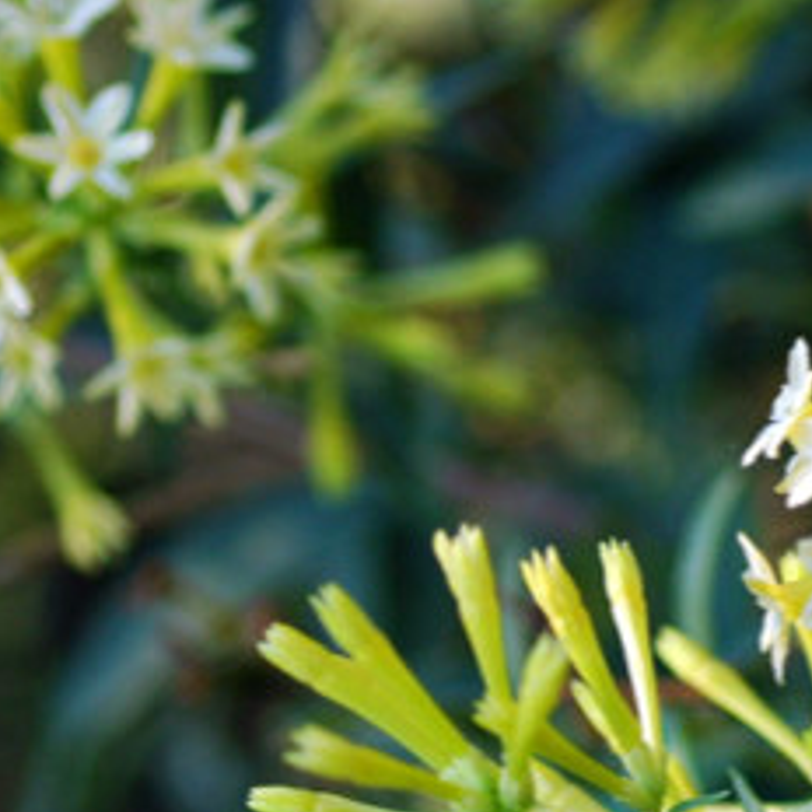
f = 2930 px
Measured from the camera, the white flower @ (x=169, y=379) is 31.2 cm away.
Measured from the camera, point (x=330, y=533) is 42.5 cm away.
Measured from the camera, point (x=400, y=491) is 40.8 cm away.
Measured from the camera, point (x=467, y=810) is 22.7 cm away.
Measured from the camera, point (x=85, y=127) is 29.2 cm away.
Taking depth into account, point (x=85, y=127) and the white flower @ (x=169, y=379) are 3.1 cm apart.
